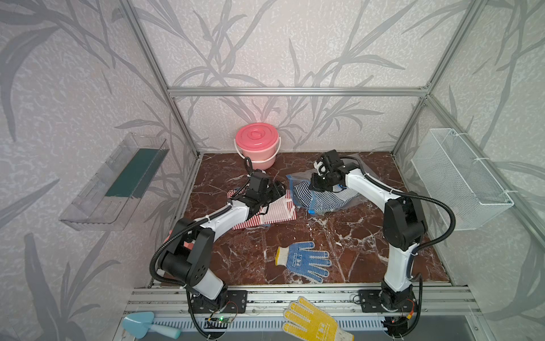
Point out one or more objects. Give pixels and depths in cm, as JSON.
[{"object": "white wire mesh basket", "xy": [474, 197], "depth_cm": 61.5}, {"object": "yellow dotted work glove", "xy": [319, 323], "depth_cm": 70.6}, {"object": "blue dotted work glove", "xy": [299, 258], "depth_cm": 84.6}]
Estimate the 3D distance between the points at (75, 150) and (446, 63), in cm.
131.7
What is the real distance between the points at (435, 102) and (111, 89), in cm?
125.5
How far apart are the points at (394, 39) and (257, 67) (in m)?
0.559
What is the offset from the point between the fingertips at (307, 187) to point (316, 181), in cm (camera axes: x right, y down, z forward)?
2.6, -3.5, -9.6
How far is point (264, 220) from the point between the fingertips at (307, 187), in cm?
23.7
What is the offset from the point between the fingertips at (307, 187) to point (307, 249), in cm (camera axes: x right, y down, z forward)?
-0.8, 25.0, -7.1
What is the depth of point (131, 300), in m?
0.764
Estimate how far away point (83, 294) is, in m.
0.592
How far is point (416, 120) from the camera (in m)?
1.064
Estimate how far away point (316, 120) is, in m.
1.117
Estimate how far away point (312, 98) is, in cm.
101.8
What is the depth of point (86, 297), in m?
0.601
